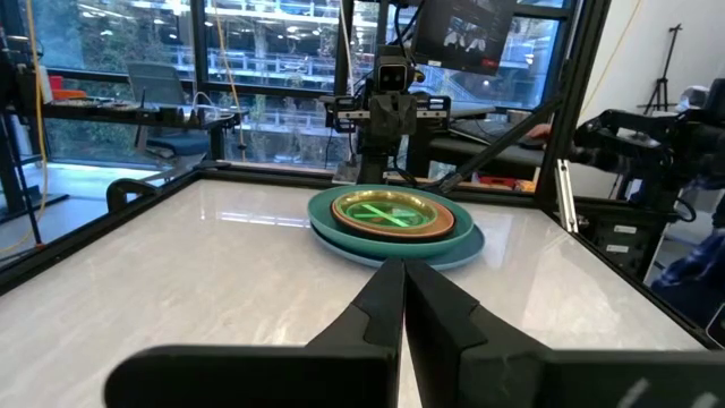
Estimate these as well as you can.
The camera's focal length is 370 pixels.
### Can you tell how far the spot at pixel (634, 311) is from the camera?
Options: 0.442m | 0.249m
0.442m

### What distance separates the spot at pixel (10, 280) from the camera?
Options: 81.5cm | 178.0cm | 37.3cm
37.3cm

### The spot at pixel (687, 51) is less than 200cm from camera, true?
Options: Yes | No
No

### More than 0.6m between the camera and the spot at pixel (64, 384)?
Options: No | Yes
No

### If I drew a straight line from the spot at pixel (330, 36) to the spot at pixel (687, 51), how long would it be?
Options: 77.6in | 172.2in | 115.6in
115.6in

